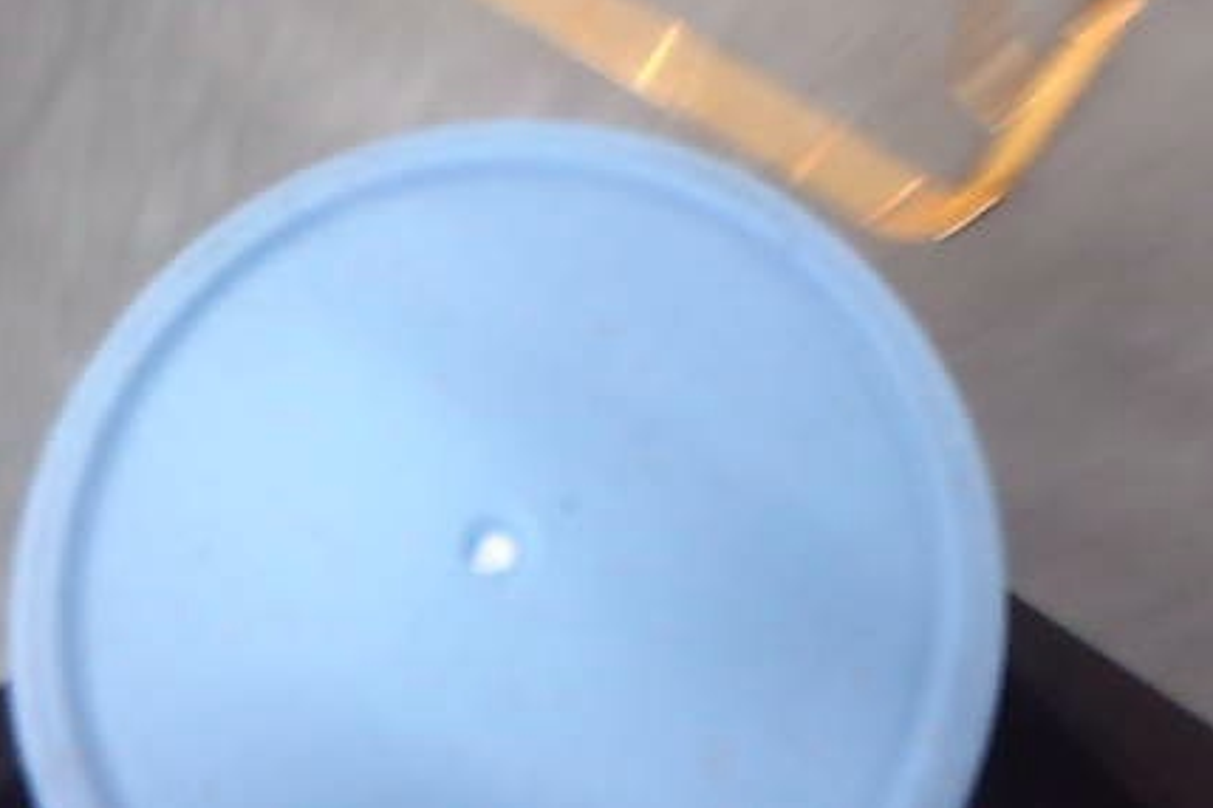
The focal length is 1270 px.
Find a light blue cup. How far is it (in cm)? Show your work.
Pixel: (510, 603)
Edge pixels: (21, 553), (999, 553)
Size in pixels = 999 - 21 = 978 px
Real size ≈ 5.7 cm
Depth = focal length · real size / size in pixels = 1270 · 5.7 / 978 = 7.4 cm
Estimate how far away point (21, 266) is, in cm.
30.0
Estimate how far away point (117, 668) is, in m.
0.073
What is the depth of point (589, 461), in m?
0.075
